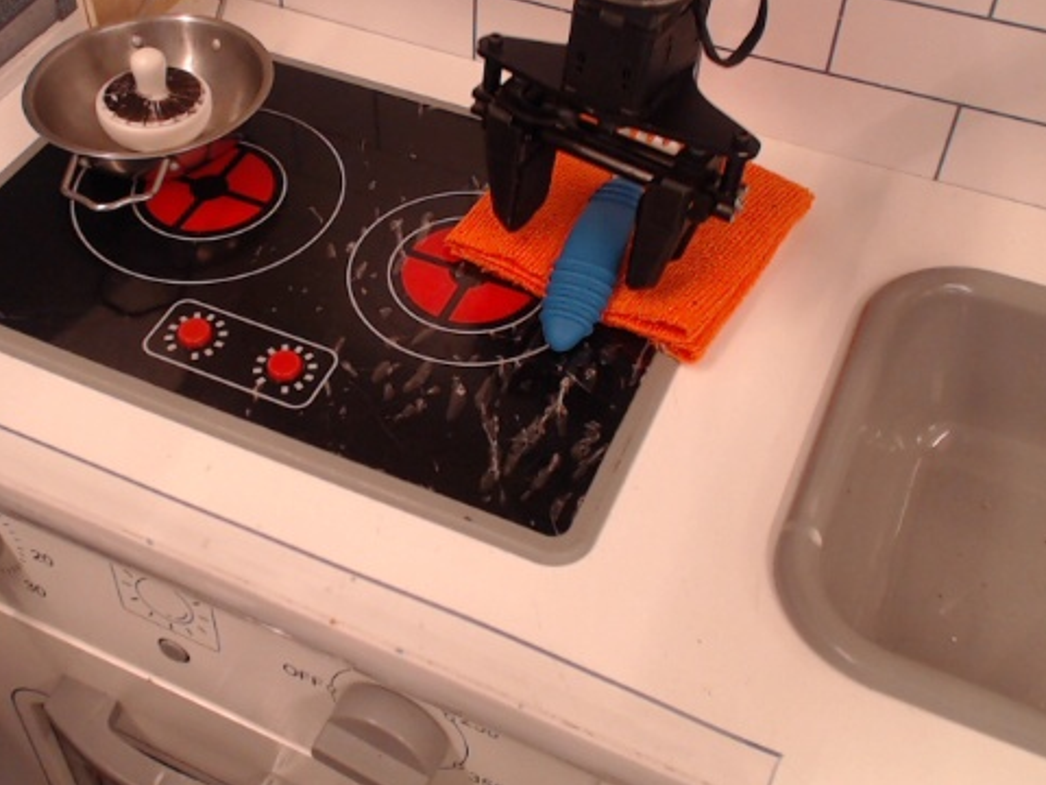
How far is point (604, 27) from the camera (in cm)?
41.1
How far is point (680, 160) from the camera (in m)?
0.428
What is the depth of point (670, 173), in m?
0.428
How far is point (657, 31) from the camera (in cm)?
40.5
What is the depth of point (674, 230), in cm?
43.3
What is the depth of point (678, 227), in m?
0.433
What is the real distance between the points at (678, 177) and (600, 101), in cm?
3.5
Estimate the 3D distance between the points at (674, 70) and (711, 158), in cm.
3.2
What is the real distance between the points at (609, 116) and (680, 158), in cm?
2.7
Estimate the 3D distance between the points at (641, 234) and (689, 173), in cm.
2.8
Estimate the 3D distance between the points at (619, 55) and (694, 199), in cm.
5.4
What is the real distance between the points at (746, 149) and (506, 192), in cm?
9.1
